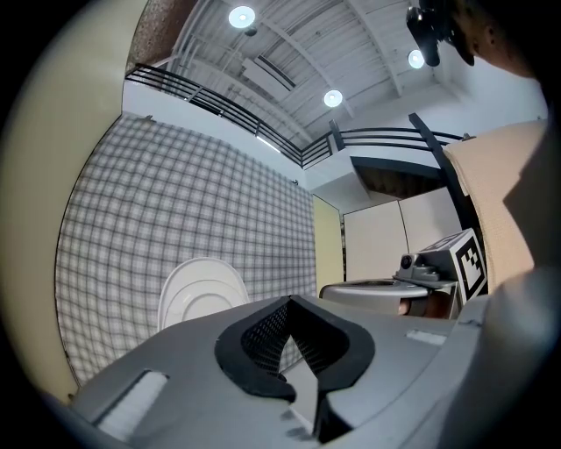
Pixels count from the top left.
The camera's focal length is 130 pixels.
Query: Estimate the camera's range to pixel 336,251. In feet, please. Digits only.
Result: 5.4
Query: Can you tell how far pixel 264,116 is from the camera in feet? Digits only.
Result: 11.3
Query: Pixel 310,171 vs pixel 334,224, which is nearer the lens?
Result: pixel 334,224
Query: is pixel 223,133 nearer to camera compared to pixel 171,174
Result: No.
Query: Tell me the distance from the camera to pixel 222,250. In feet, please. Digits only.
Result: 2.3
Query: Give an estimate of the distance between pixel 334,224 and pixel 336,251. In feet, please. Digits only.
Result: 1.2
Query: how far between pixel 264,116 and pixel 310,171
In feet, please. Digits only.
Result: 8.5
